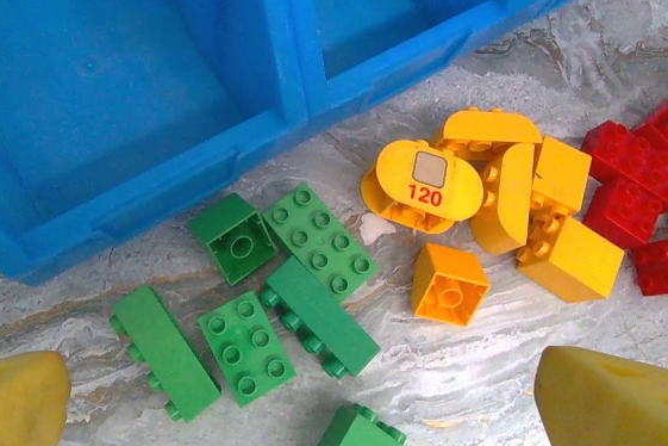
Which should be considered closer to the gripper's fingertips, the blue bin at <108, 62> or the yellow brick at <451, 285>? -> the yellow brick
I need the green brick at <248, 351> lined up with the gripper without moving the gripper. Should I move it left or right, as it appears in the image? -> right
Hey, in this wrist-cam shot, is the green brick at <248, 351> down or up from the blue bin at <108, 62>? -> down
